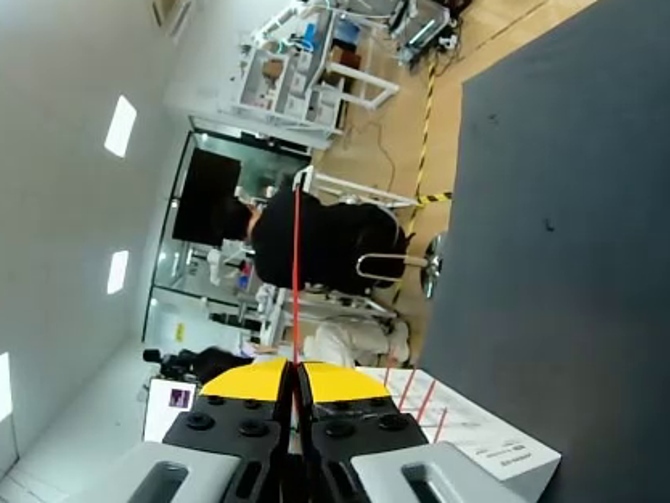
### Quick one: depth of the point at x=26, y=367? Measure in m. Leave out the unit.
1.90

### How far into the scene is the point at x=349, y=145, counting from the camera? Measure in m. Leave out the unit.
3.92

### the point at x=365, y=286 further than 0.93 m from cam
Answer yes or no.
Yes.

